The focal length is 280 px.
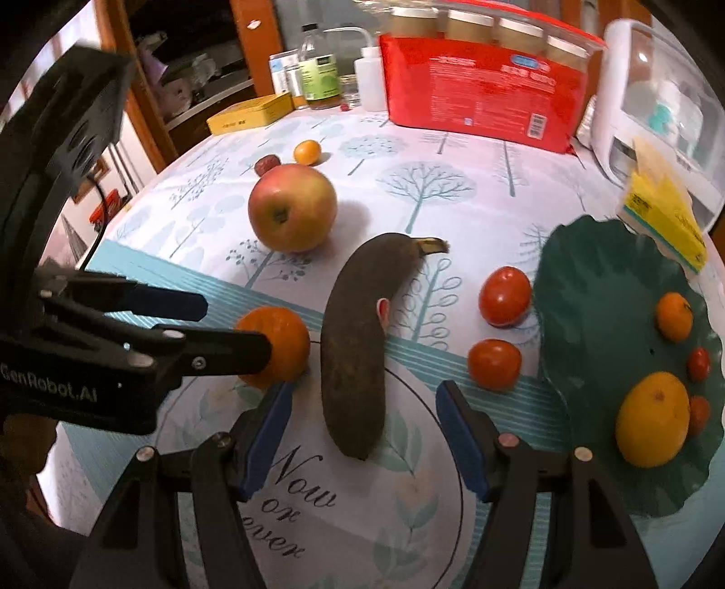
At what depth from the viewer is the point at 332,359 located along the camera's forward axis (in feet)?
0.426

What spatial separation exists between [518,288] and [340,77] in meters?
0.530

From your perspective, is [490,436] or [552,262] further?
[552,262]

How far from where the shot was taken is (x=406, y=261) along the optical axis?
173 mm

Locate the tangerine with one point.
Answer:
(276, 346)

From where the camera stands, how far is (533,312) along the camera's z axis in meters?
0.160

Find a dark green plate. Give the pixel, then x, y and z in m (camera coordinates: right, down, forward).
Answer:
[589,290], at (0.171, -0.016, 0.158)

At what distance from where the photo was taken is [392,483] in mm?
119

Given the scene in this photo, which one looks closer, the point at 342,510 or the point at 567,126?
the point at 342,510

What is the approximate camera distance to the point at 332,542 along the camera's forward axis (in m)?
0.104

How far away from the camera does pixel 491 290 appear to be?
0.479 feet

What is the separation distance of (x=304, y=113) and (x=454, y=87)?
12.91 inches

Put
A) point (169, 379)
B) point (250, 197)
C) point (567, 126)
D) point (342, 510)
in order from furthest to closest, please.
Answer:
point (567, 126)
point (250, 197)
point (342, 510)
point (169, 379)

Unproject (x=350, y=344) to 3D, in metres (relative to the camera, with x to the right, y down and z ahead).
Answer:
(-0.006, 0.015, 0.132)

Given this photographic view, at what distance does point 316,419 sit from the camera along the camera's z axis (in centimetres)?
14.2

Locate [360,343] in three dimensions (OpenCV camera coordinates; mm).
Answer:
(-1, 15, 132)

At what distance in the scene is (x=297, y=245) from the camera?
186mm

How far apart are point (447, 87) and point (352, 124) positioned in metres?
0.167

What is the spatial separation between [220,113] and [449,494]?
750mm
